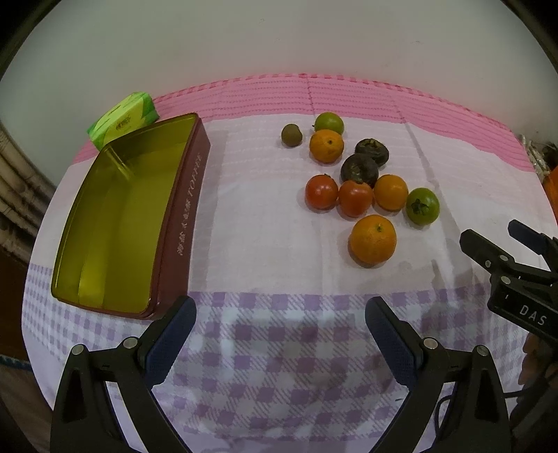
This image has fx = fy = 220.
- If I drew a straight line from the fruits @ (362, 177) to the bench @ (262, 216), how long would it be? (in m) Tell me briefly.
- Between the fruits @ (362, 177) and the bench @ (262, 216), the distance is 0.103m.
- If I drew a straight line from the surface at (300, 400) to the tin @ (118, 223), how long would it be? (in m) Tell me briefly.
- Between the surface at (300, 400) and the tin @ (118, 223), the distance is 0.271m.
- If I drew a straight line from the surface at (244, 404) to the surface at (280, 348), how long would it be? (in m) Tell me briefly.
- Between the surface at (244, 404) and the surface at (280, 348), the distance is 0.057m.
- If I drew a straight line from the surface at (294, 120) to the surface at (203, 412), how long would it be? (in m) Tell me briefly.
- Between the surface at (294, 120) and the surface at (203, 412), the distance is 0.344m.
- If I drew a straight line from the surface at (195, 100) to the surface at (173, 131), how long would it be? (in m) Tell me briefly.
- Between the surface at (195, 100) and the surface at (173, 131), the distance is 0.141m.
- whether the surface at (300, 400) is farther from the viewer than the bench @ (262, 216)
- No.
- how far away is the surface at (203, 412) from the camera in this shot
(in m) Tell me briefly.
- The camera sees the surface at (203, 412) at a depth of 0.123m.
